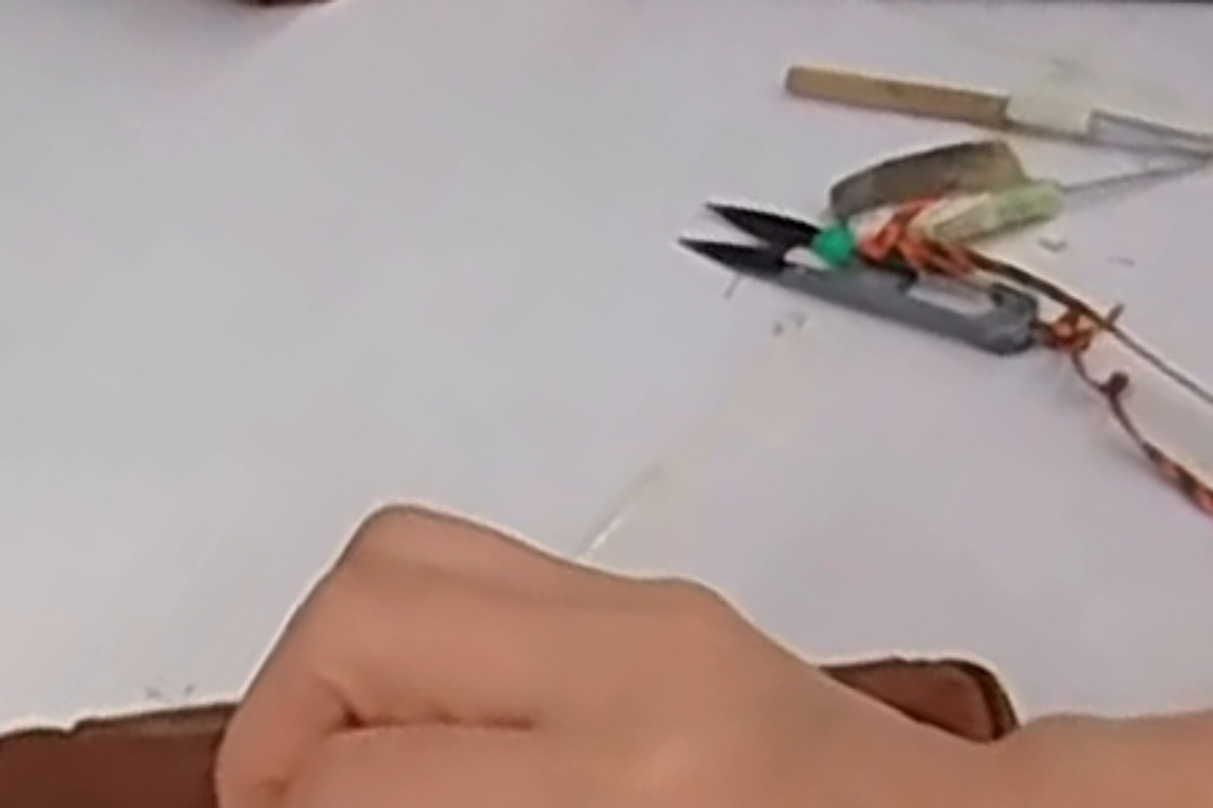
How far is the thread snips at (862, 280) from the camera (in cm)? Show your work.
Edge pixels: (689, 236), (1037, 346)
Physical span ≈ 9.6 cm
Span in pixels = sqrt((1037 - 689)^2 + (346 - 236)^2) = 365 px
Focal length ≈ 2030 px
Depth = focal length * physical span / span in pixels = 2030 * 9.6 / 365 = 53.4 cm
